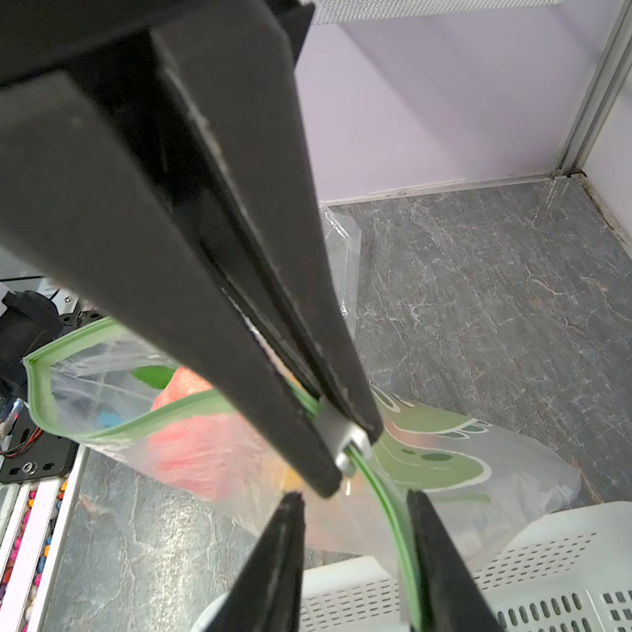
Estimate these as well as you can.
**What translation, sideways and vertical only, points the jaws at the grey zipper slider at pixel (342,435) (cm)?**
0.2 cm left, 2.3 cm up.

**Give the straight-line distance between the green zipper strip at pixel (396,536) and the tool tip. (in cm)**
1.7 cm.

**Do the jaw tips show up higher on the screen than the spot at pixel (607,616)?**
Yes.

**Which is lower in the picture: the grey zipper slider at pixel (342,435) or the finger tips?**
The finger tips.

